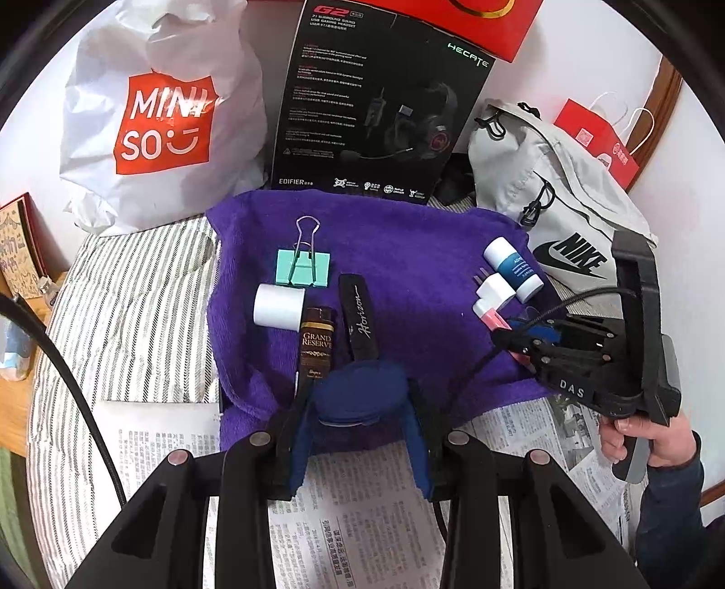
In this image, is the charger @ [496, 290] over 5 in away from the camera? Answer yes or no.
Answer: Yes.
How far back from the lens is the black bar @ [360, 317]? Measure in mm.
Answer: Roughly 199 mm.
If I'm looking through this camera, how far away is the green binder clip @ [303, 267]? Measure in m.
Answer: Roughly 0.214 m.
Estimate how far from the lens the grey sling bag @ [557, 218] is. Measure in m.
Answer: Roughly 0.288 m.
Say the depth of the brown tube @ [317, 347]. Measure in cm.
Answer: Roughly 17.7 cm.
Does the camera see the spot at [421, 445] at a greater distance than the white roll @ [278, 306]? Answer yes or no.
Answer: No.
